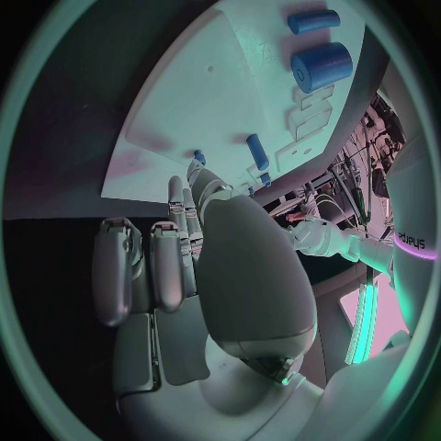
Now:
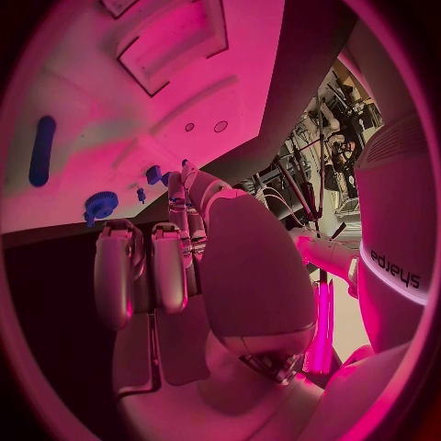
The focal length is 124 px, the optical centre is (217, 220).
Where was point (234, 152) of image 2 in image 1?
[305, 165]
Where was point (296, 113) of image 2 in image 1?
[347, 135]
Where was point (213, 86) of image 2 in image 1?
[311, 133]
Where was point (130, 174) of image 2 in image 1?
[251, 175]
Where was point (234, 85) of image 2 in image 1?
[319, 131]
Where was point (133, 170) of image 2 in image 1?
[254, 173]
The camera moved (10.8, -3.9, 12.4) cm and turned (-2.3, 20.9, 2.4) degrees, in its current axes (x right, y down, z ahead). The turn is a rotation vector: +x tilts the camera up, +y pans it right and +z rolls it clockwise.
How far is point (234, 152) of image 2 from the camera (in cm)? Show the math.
Same point in image 1: (305, 165)
Lens distortion: too large to triangulate
Depth ≈ 29.6 cm
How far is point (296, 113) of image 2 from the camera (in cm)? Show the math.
Same point in image 1: (347, 135)
Lens distortion: too large to triangulate
Depth ≈ 21.2 cm
